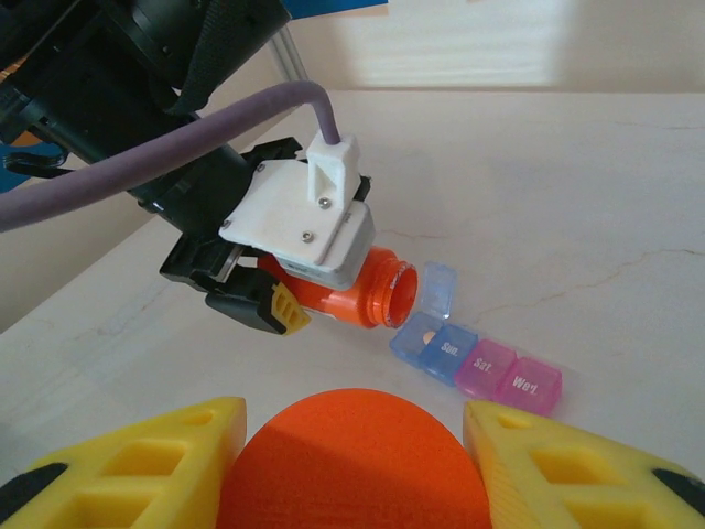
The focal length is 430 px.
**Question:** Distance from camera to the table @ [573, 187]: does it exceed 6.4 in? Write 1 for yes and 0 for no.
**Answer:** 1

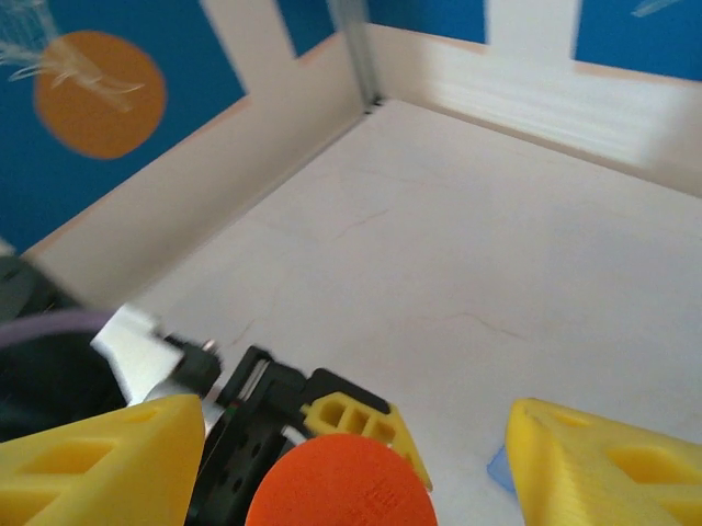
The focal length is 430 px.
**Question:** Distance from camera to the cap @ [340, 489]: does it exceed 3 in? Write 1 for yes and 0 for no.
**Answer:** 1

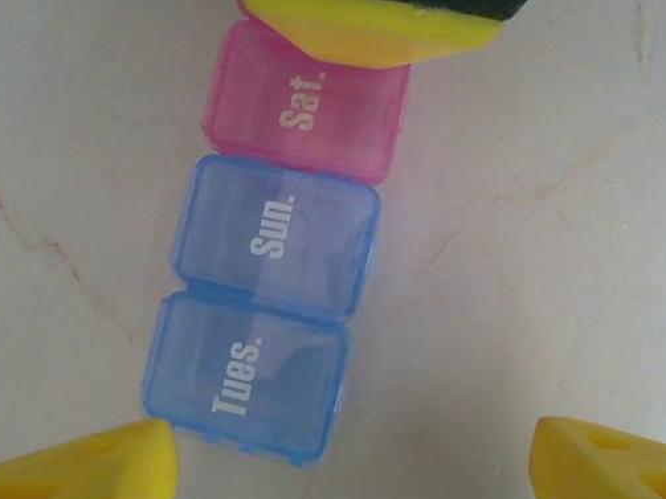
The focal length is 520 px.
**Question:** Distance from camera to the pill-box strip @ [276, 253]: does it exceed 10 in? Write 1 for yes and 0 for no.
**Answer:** 0

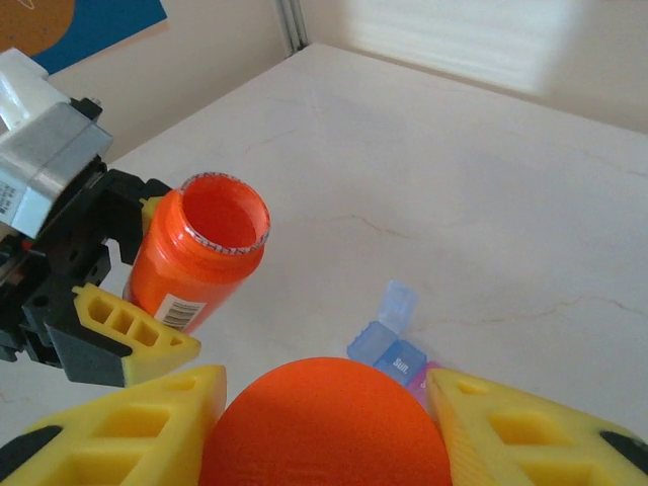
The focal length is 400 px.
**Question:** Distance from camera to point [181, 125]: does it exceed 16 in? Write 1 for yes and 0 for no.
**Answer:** 1

